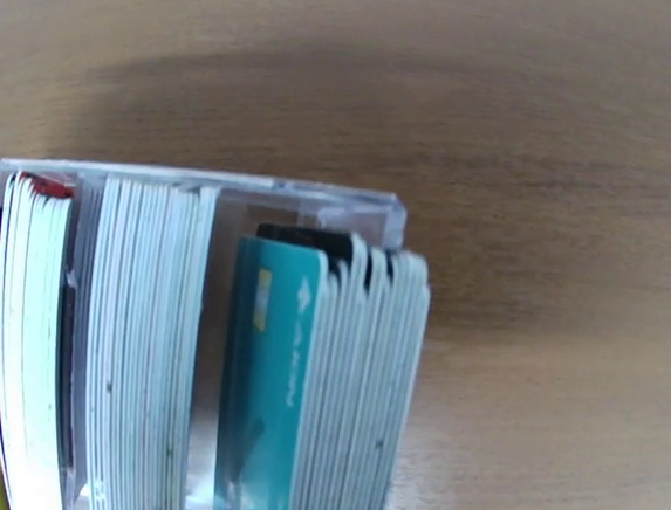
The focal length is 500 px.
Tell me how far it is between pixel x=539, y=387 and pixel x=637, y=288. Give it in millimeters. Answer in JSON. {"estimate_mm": 48}
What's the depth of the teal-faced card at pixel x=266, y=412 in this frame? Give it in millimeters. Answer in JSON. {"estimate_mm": 82}
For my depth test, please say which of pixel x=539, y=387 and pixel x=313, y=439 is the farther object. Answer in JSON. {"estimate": "pixel x=539, y=387"}
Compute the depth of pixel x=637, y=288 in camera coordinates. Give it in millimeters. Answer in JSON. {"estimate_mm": 141}
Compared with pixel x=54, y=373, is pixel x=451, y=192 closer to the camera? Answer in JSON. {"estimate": false}
